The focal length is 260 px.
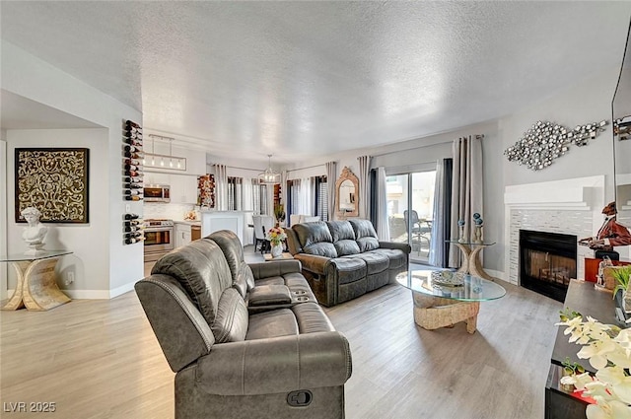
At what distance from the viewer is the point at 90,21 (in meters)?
2.05

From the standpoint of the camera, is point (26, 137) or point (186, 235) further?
point (186, 235)

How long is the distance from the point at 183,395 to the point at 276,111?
3666 millimetres

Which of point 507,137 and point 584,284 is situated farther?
point 507,137

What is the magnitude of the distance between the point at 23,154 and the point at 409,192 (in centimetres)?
652

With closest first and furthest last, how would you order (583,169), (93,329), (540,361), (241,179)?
(540,361), (93,329), (583,169), (241,179)

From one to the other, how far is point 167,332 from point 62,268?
12.0 ft

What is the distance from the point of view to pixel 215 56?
8.32 feet

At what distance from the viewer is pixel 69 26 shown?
2115 millimetres

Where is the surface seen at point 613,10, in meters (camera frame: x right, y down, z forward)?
(2.22, -1.48, 1.97)

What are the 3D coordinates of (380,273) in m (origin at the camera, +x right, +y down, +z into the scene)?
(0.98, 0.97, 4.00)

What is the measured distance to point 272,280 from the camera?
2.90 m

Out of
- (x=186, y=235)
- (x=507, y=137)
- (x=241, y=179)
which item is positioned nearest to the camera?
(x=507, y=137)

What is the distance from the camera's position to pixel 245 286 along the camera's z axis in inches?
91.0

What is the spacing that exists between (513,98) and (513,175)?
1.29 m

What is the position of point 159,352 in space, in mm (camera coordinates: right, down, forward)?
(-1381, 1263, 2334)

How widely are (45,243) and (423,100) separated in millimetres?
5426

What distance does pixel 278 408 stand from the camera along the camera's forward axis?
1282mm

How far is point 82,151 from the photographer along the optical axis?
351 cm

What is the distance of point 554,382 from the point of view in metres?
1.01

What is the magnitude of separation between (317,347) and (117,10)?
8.72 feet

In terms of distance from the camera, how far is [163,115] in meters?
4.24

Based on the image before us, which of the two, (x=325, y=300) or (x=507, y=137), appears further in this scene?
(x=507, y=137)
